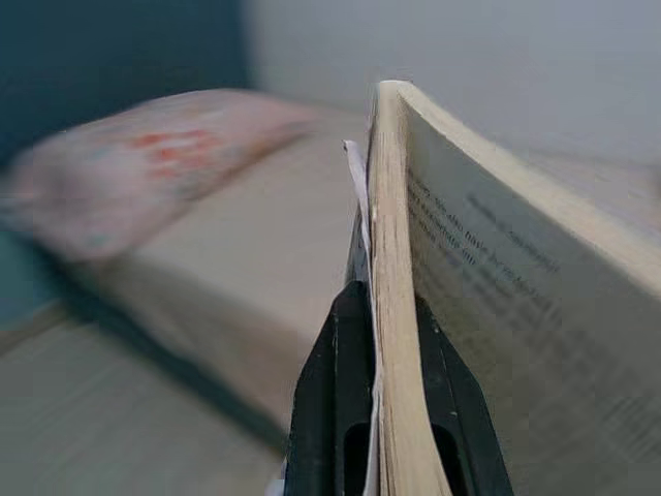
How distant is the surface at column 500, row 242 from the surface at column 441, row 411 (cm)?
The segment joining the surface at column 441, row 411 and the surface at column 500, row 242 has a length of 4.1 cm.

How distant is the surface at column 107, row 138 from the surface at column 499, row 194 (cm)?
The segment joining the surface at column 499, row 194 and the surface at column 107, row 138 has a length of 88.8 cm.

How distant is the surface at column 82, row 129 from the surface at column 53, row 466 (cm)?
The segment joining the surface at column 53, row 466 and the surface at column 82, row 129 has a length of 69.3 cm.

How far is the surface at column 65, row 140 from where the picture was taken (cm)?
The camera is separated from the surface at column 65, row 140 by 83.9 cm.

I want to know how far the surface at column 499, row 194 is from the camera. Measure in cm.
The surface at column 499, row 194 lies at roughly 8.7 cm from the camera.

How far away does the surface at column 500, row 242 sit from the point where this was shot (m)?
The surface at column 500, row 242 sits 0.090 m from the camera.

